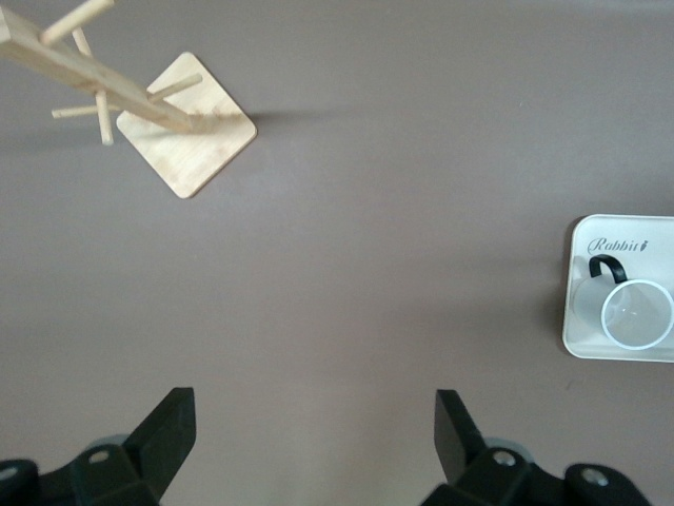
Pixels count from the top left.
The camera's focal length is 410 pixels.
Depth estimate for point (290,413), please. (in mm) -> 667 mm.
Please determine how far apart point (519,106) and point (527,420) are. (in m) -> 0.488 m.
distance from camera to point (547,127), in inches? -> 23.7 in.
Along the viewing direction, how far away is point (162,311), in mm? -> 658 mm.
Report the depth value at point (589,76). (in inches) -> 23.3 in.
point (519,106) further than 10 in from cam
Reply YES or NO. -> YES.
